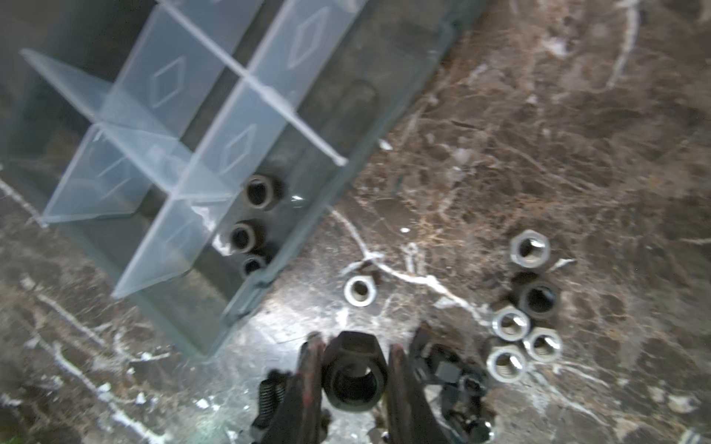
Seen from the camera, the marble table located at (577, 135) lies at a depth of 0.16 meters.
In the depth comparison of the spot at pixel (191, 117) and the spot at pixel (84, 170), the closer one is the spot at pixel (84, 170).
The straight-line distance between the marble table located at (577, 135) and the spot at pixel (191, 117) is 0.27 meters.
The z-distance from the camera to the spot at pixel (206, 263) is 0.20 meters.
